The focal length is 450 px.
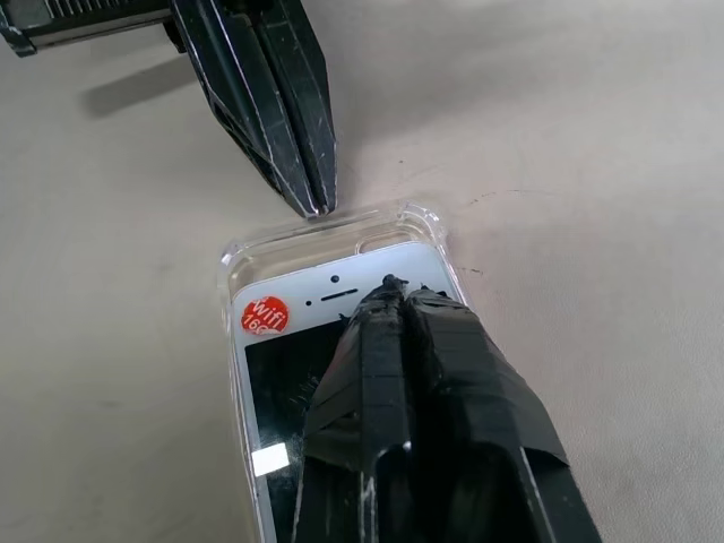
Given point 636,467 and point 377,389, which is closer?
point 377,389

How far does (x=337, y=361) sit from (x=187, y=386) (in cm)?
4.6

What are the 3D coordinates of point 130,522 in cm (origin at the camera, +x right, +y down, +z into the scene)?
(-4.6, 5.1, 9.1)

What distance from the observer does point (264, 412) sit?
3.64 inches

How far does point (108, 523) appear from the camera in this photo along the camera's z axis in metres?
0.09

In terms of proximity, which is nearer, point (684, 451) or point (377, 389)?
point (377, 389)

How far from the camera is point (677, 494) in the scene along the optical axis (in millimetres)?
91

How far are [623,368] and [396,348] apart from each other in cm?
6.6

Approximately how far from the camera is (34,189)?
12.1 cm

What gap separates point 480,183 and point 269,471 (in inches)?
3.45

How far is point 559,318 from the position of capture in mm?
107

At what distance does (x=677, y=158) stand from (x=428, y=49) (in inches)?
3.06

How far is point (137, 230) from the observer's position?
11.6 cm

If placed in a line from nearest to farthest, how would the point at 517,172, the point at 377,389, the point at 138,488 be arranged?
1. the point at 377,389
2. the point at 138,488
3. the point at 517,172

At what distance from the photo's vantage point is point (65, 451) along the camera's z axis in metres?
0.10

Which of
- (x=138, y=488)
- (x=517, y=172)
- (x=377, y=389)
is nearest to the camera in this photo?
(x=377, y=389)

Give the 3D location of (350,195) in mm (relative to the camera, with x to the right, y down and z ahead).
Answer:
(-2, -21, 121)

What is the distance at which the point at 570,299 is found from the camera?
109 mm

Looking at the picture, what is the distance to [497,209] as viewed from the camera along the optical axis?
11.8 centimetres

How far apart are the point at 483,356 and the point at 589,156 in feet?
0.28

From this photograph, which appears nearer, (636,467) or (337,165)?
(636,467)

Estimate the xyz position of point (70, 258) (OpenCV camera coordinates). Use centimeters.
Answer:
(-7.4, -0.3, 11.4)

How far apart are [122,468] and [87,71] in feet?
0.38
